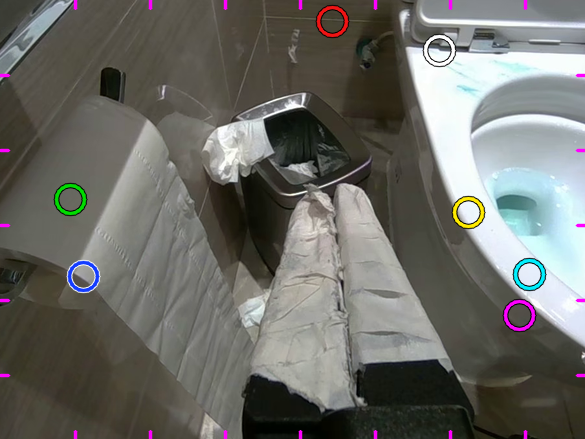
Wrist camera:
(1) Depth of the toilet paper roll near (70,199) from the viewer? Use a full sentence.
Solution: Seen from the camera, the toilet paper roll near (70,199) lies at a depth of 201mm.
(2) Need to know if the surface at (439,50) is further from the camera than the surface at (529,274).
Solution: Yes.
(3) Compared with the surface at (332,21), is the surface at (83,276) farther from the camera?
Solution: No.
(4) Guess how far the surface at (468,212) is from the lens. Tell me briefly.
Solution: The depth of the surface at (468,212) is 444mm.
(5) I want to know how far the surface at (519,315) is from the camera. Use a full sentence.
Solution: The z-distance from the camera to the surface at (519,315) is 388mm.
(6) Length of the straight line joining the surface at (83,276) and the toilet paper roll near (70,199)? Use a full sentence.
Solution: The segment joining the surface at (83,276) and the toilet paper roll near (70,199) has a length of 39mm.
